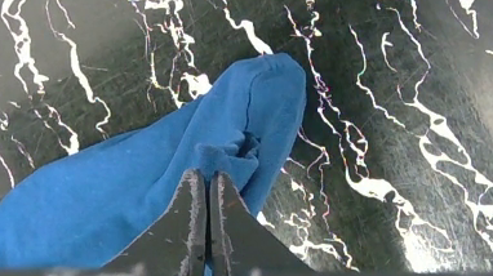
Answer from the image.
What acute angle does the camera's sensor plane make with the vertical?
77 degrees
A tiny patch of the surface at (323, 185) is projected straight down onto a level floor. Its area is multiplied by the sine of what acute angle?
90 degrees
